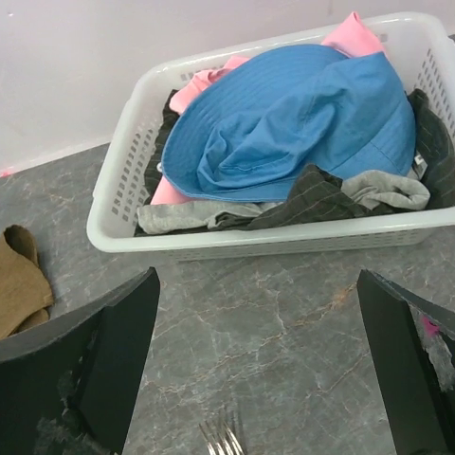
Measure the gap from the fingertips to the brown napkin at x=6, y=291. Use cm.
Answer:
43.7 cm.
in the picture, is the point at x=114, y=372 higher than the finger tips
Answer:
No.
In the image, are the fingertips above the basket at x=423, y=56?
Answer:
No.
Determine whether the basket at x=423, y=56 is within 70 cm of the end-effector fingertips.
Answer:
Yes.
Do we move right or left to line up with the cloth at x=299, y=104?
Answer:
Right.
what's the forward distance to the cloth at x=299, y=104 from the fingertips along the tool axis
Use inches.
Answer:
8.6 in.
